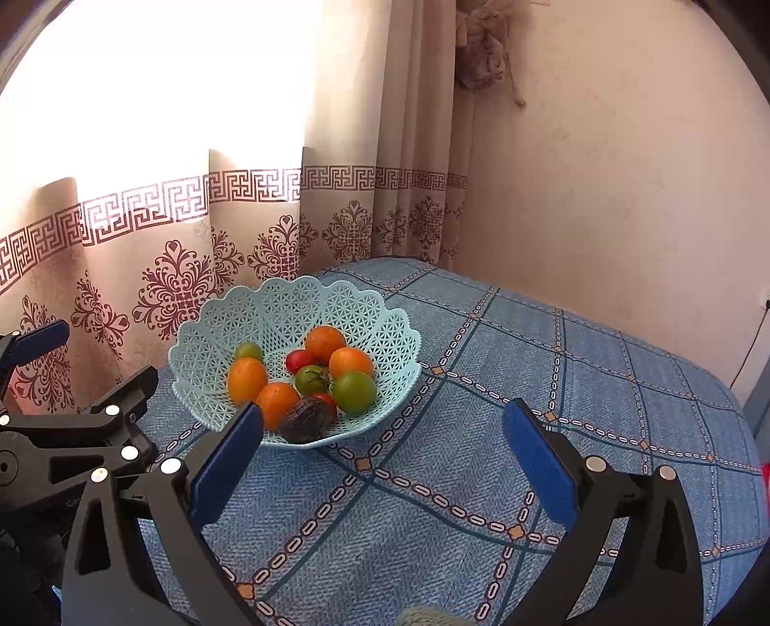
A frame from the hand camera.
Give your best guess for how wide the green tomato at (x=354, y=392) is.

3.3 cm

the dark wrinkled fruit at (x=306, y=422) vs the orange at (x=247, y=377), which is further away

The orange

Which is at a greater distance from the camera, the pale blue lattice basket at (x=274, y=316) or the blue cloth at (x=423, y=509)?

The pale blue lattice basket

